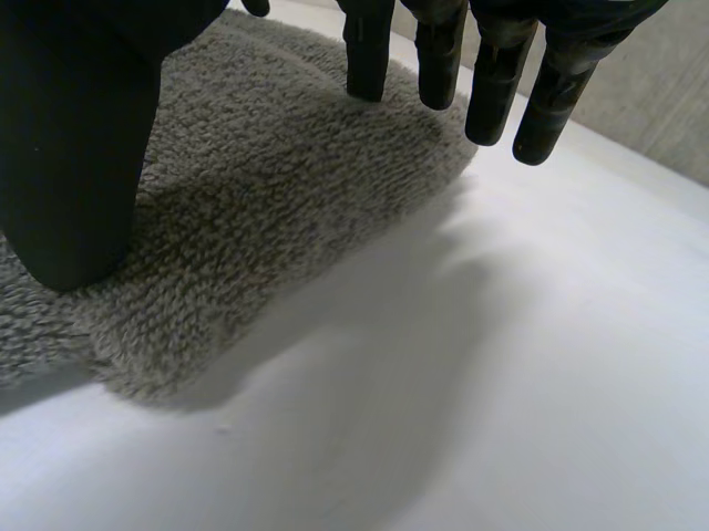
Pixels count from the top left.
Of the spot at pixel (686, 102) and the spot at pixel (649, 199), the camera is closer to the spot at pixel (649, 199).
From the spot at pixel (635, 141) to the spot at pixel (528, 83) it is 0.159 m.
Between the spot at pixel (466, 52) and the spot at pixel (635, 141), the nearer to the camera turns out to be the spot at pixel (635, 141).
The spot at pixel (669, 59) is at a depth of 0.482 m.
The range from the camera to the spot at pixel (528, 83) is 0.598 m.
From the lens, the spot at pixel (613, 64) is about 0.522 m away.
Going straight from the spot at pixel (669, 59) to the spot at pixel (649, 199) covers 0.206 m.
